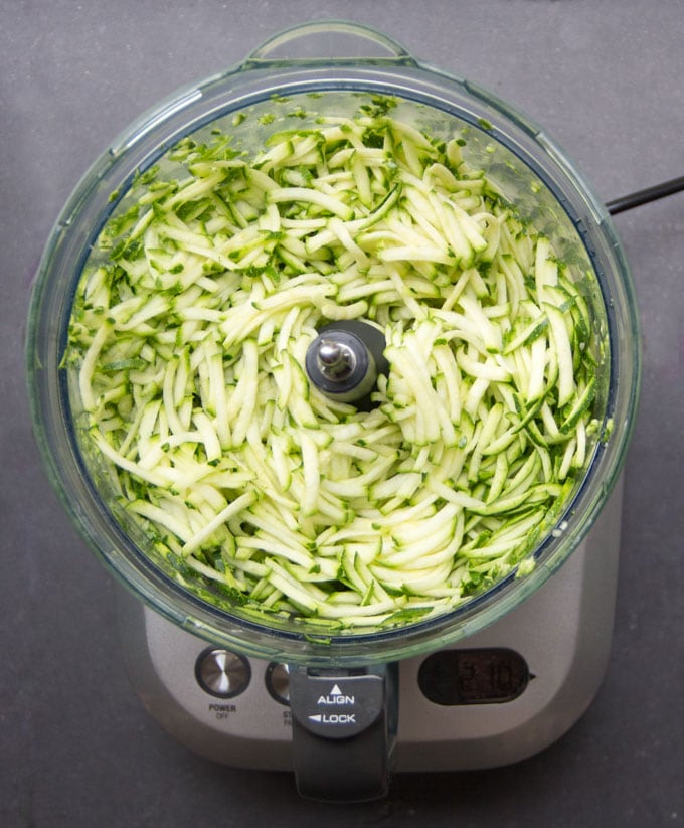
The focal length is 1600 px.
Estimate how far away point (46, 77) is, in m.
0.772
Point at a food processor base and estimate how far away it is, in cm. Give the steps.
Pixel: (435, 689)
Opposite edges: (149, 709), (608, 653)
Size in the image = √((608 - 149)² + (709 - 653)²) = 462 px
Real size ≈ 20.2 cm
Depth = focal length × real size / size in the image = 1600 × 20.2 / 462 = 70.0 cm
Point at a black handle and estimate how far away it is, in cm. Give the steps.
Pixel: (343, 731)
Opposite edges: (341, 801), (346, 670)
Size in the image = √((346 - 341)² + (801 - 670)²) = 131 px
Real size ≈ 4.8 cm
Depth = focal length × real size / size in the image = 1600 × 4.8 / 131 = 58.6 cm
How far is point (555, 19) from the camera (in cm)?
75.2
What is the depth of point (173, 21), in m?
0.762
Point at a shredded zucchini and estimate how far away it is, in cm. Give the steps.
Pixel: (309, 452)
Opposite edges: (100, 238), (562, 508)
Size in the image = √((562 - 100)² + (508 - 238)²) = 535 px
Real size ≈ 21.2 cm
Depth = focal length × real size / size in the image = 1600 × 21.2 / 535 = 63.4 cm
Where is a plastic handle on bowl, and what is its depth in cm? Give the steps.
Pixel: (330, 44)
Opposite edges: (247, 56), (402, 46)
Size in the image = √((402 - 247)² + (56 - 46)²) = 155 px
Real size ≈ 6.0 cm
Depth = focal length × real size / size in the image = 1600 × 6.0 / 155 = 61.9 cm
